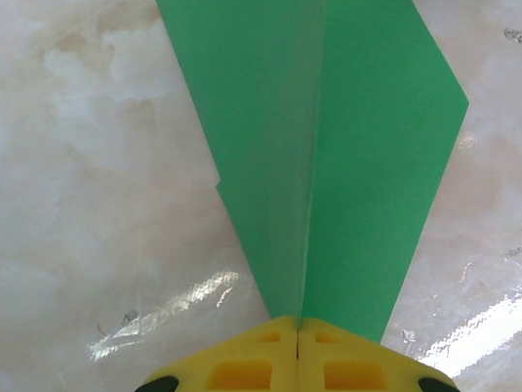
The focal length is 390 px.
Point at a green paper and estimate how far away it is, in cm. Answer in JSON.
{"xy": [332, 103], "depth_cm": 14.2}
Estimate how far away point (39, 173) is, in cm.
13.3
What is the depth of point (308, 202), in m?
0.136
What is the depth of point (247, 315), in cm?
13.0
